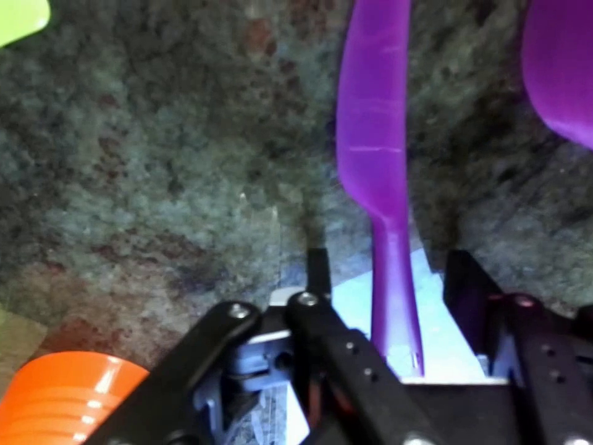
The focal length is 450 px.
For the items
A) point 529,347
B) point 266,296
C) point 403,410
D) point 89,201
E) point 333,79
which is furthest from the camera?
point 266,296

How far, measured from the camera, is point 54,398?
0.584ft

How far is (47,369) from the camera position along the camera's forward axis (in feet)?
0.620

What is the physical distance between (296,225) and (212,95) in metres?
0.053

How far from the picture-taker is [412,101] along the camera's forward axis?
0.141 m

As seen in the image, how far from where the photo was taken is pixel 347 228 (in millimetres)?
165

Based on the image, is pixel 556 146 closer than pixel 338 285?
Yes

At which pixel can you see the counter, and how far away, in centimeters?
[183,155], 15.0 centimeters

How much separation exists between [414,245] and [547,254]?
0.170ft

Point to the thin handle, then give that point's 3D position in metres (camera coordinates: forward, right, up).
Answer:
(393, 290), at (0.153, 0.033, -0.023)

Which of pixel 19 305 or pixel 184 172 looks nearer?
pixel 184 172

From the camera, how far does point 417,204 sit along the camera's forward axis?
16.0cm

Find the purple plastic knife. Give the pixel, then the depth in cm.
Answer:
(374, 117), 13.8 cm

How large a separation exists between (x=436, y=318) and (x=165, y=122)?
13.1 centimetres

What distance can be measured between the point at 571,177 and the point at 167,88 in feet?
0.450

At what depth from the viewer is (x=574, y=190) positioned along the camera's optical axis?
0.157 m

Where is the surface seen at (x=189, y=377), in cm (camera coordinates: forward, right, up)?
(9.3, -2.2, -3.2)

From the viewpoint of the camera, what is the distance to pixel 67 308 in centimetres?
18.4

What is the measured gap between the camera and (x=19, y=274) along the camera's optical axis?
17.5cm

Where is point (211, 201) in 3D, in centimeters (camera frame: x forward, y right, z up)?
(15.9, -3.0, 0.7)
